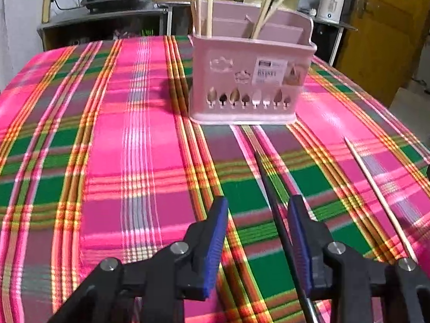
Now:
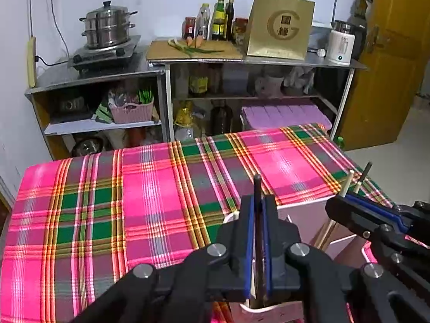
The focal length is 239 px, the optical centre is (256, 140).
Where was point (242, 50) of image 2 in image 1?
[239, 2]
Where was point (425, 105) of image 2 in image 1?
[420, 91]
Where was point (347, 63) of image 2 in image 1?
[336, 21]
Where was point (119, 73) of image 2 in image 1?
[126, 11]
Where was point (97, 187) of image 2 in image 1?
[97, 53]
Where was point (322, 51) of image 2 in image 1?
[313, 11]
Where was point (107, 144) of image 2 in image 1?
hidden
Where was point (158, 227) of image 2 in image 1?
[142, 66]
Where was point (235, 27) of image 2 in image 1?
out of view
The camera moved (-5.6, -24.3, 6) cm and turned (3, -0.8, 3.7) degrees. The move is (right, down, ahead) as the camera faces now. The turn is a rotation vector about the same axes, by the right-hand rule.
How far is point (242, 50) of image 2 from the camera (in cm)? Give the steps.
In image 1: (239, 2)
Lens distortion: too large to triangulate
Estimated depth: about 114.9 cm
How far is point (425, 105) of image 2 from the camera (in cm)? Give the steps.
In image 1: (420, 91)
Lens distortion: too large to triangulate
Estimated depth: about 306.2 cm
